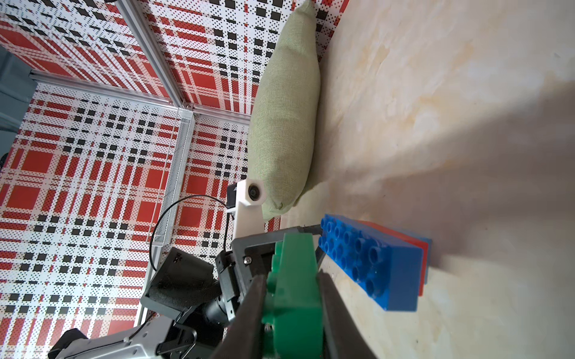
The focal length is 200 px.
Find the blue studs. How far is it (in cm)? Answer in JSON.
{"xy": [358, 254], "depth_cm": 12.9}
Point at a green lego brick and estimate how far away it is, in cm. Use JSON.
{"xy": [296, 280], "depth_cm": 8.6}
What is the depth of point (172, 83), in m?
0.67
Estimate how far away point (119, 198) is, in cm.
71.6
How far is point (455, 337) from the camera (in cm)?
12.4
